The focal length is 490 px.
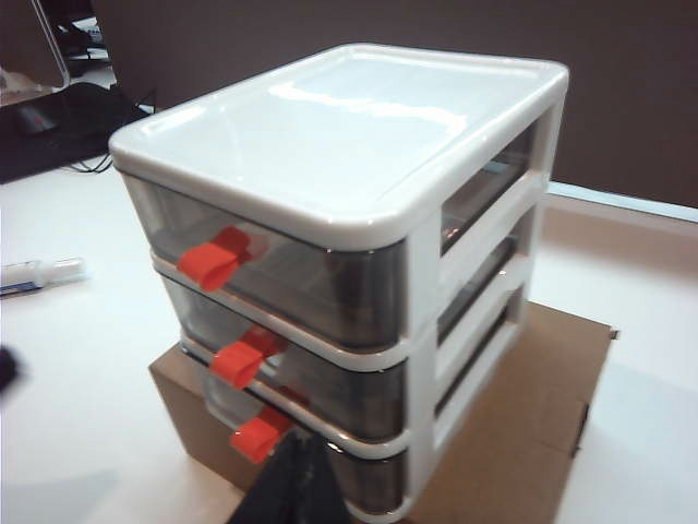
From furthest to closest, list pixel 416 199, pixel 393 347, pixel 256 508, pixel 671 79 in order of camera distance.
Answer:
pixel 671 79 > pixel 393 347 > pixel 416 199 > pixel 256 508

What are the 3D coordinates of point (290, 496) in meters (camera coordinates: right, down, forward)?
(-0.011, 0.041, 0.087)

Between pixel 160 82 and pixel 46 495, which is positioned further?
pixel 160 82

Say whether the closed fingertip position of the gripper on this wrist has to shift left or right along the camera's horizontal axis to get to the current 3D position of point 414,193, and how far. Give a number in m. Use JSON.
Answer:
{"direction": "right", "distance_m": 0.027}

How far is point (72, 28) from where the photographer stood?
50.16 inches

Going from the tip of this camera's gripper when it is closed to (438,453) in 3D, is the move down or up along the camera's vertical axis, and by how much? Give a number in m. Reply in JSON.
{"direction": "down", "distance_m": 0.058}

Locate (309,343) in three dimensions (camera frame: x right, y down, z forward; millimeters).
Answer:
(-17, 30, 181)

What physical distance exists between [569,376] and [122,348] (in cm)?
38.3

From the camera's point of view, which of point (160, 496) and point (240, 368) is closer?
point (240, 368)

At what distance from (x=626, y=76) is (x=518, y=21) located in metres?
0.122

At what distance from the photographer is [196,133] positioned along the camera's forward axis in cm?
19.8

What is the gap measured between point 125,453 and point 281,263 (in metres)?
0.286

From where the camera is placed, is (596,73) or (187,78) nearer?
(596,73)

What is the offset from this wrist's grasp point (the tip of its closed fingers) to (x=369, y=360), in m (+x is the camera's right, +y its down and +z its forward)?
(0.014, -0.003, 0.073)

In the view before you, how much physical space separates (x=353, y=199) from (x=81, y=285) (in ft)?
1.644

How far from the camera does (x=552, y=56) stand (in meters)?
0.520

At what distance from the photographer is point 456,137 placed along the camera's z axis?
0.590ft

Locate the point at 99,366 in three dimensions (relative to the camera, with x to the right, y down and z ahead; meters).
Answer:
(-0.229, 0.095, 0.447)

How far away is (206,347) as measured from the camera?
247mm

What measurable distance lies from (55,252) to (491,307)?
562 millimetres

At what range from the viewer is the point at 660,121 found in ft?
1.647

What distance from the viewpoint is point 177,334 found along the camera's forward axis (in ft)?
1.553

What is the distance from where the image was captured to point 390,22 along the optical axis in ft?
1.949

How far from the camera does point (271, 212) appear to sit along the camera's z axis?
15.5cm

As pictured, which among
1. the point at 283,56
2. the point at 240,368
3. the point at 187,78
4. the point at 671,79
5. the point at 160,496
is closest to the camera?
the point at 240,368

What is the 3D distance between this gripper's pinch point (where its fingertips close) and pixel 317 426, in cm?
11.9

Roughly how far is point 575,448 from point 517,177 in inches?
5.48
